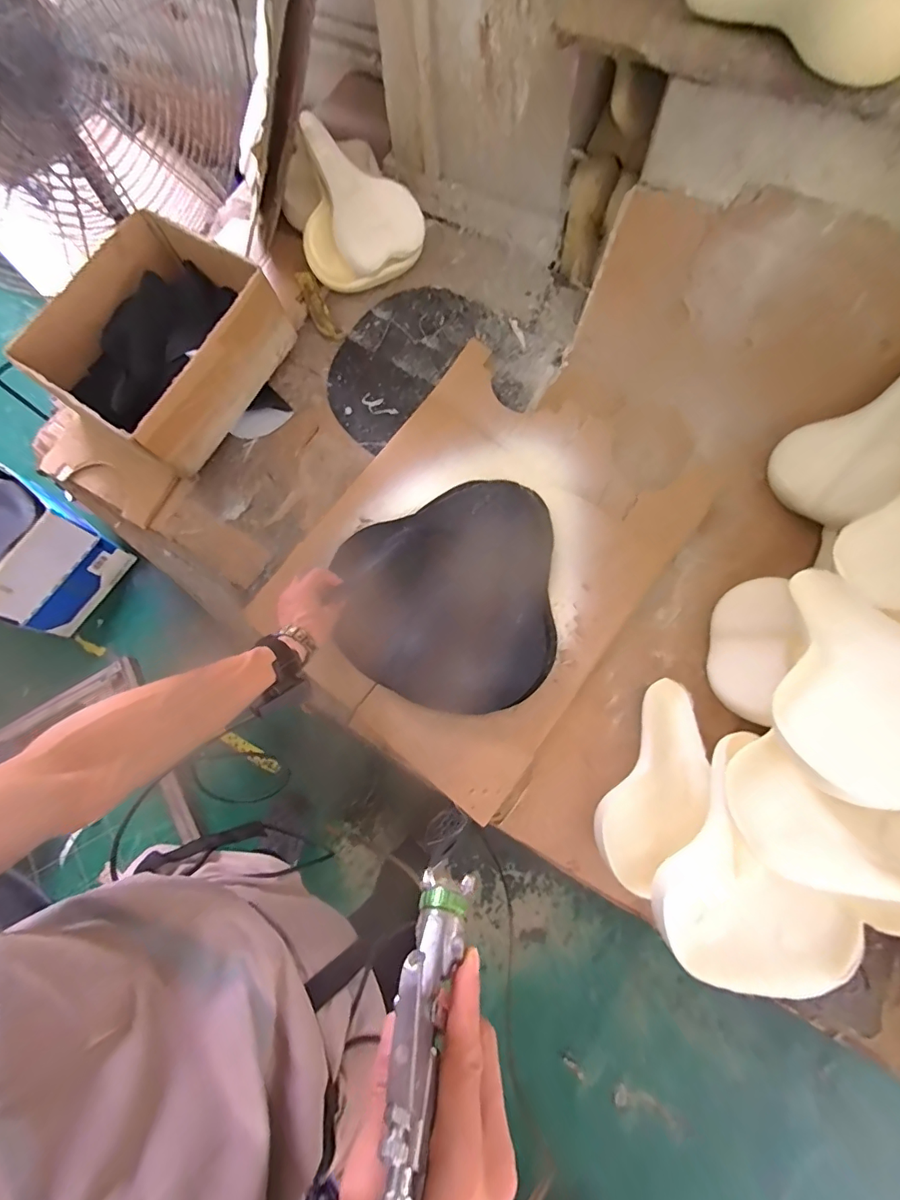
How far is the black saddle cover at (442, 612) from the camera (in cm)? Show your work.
Edges: (464, 482), (463, 715)
Actual size ≈ 35.0 cm
Apparent size = √((464 - 463)² + (715 - 482)²) = 233 px
Focal length ≈ 480 px
Distance = focal length × actual size / apparent size = 480 × 35.0 / 233 = 72.1 cm
